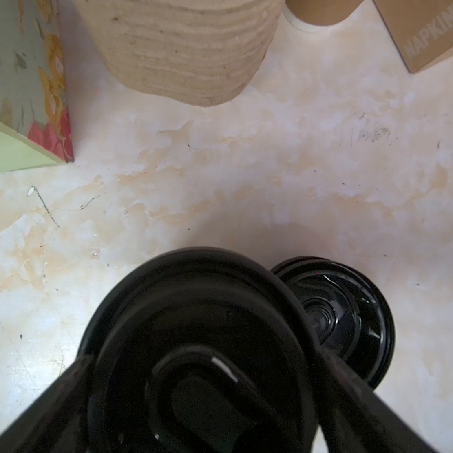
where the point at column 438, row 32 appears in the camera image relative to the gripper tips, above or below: above
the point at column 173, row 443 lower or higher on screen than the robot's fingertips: lower
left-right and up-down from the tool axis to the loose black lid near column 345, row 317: 10.0 cm to the right; 6.1 cm down
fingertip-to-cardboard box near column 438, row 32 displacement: 17.0 cm to the right; 10.5 cm up; 16.4 cm forward
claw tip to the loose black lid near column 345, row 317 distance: 14.0 cm
